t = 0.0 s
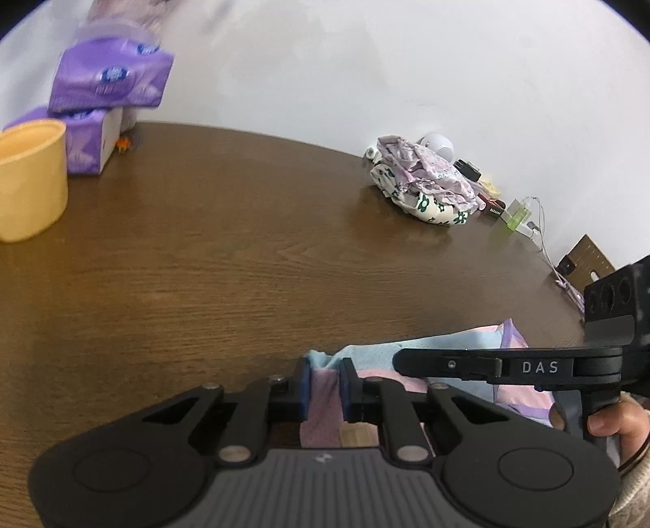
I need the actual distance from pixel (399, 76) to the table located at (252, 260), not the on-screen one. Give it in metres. 0.531 meters
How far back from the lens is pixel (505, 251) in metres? 0.597 meters
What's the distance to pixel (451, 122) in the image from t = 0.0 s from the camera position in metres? 0.612 meters
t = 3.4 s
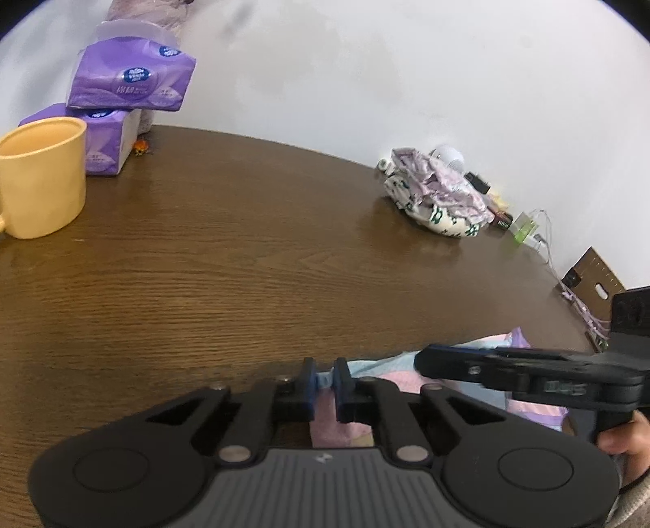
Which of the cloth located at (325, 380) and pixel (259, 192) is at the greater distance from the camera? pixel (259, 192)
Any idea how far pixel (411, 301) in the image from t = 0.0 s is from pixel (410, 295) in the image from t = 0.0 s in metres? 0.010 meters
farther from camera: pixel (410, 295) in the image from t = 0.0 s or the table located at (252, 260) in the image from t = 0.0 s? pixel (410, 295) in the image from t = 0.0 s
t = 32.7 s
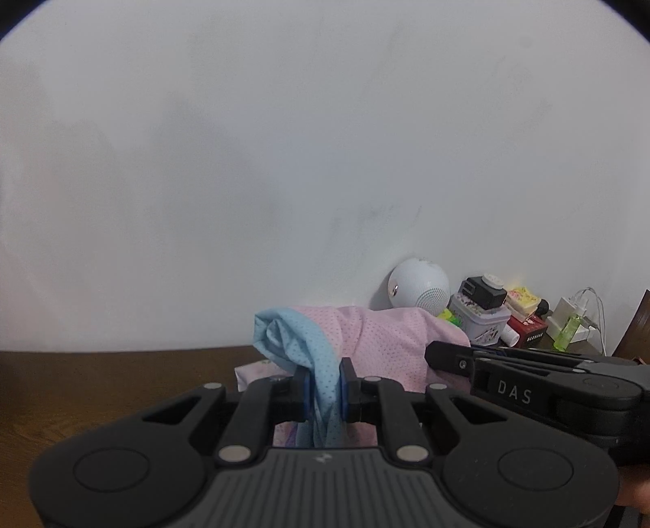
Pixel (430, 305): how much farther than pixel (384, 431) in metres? 0.289 meters
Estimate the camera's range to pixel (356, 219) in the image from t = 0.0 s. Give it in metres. 0.375 meters
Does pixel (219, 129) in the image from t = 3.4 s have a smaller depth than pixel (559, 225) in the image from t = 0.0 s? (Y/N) Y
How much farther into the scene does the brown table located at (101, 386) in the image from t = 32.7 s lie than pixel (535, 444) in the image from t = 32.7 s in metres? 0.184 meters
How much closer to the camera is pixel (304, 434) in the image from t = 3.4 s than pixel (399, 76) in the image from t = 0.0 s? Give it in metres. 0.334 meters
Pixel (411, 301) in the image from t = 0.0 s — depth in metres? 0.299 meters
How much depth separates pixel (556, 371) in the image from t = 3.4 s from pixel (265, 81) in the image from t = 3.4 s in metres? 0.308 meters
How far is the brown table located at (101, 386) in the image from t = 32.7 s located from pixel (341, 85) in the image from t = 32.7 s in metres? 0.401 meters
